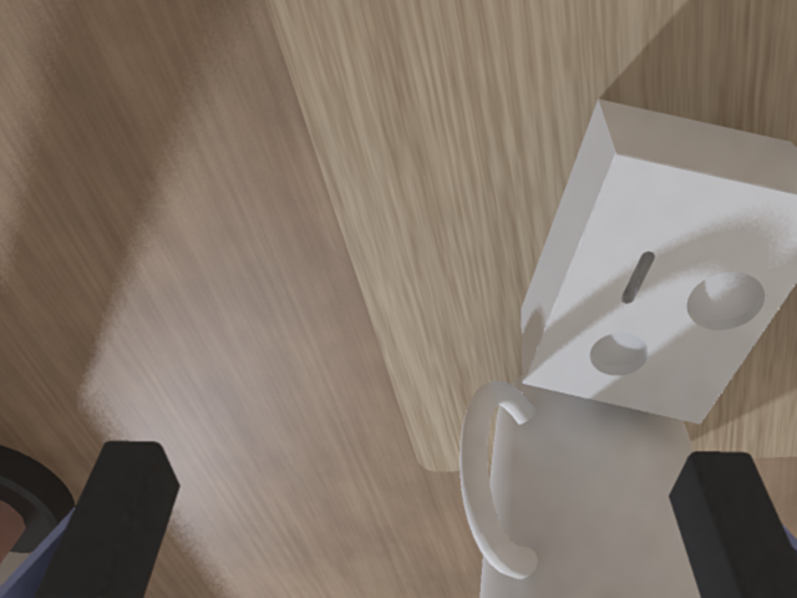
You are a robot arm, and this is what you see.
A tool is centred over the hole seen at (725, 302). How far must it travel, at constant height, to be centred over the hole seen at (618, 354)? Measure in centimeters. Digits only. 3.8
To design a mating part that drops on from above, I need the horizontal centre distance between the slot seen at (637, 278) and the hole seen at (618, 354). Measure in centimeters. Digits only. 3.2
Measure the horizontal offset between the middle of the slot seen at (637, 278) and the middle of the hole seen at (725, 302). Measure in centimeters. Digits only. 3.0
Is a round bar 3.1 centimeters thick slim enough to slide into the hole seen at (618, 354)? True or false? False
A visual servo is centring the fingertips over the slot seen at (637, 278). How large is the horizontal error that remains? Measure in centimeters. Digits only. 6.3
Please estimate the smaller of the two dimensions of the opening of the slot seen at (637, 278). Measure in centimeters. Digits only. 0.4
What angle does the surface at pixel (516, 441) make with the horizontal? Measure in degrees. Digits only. 87
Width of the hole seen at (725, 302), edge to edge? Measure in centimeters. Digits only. 2.3
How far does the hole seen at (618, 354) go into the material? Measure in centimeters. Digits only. 0.6
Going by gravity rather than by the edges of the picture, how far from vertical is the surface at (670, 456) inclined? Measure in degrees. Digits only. 3
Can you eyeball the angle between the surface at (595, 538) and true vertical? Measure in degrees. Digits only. 1
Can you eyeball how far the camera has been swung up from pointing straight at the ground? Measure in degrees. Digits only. 37
